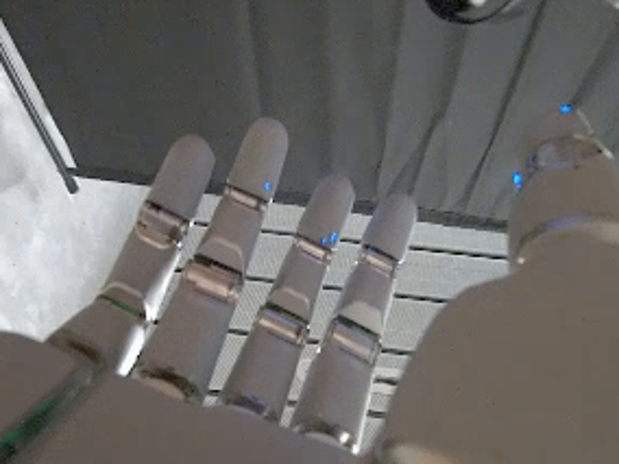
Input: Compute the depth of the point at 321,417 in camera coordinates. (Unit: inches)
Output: 4in.
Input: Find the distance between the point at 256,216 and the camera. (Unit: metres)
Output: 0.14m.
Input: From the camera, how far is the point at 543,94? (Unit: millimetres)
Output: 723mm.
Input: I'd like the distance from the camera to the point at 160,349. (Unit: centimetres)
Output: 11cm.
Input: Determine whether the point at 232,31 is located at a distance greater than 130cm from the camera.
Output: No.
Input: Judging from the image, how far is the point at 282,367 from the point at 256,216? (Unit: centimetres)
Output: 4cm.
